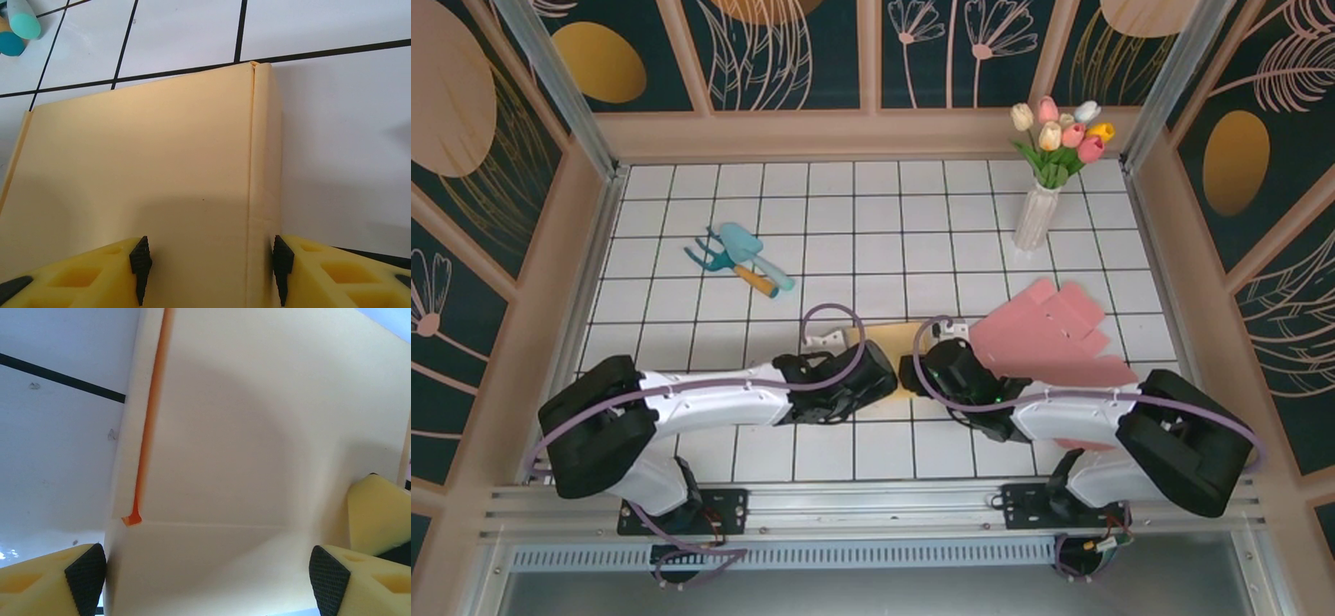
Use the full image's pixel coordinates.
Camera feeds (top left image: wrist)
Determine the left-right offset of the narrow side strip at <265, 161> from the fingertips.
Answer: Right 2.1 centimeters
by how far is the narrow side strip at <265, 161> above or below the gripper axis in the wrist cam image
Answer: Up 2.7 centimeters
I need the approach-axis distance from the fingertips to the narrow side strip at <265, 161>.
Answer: Around 1.9 centimeters
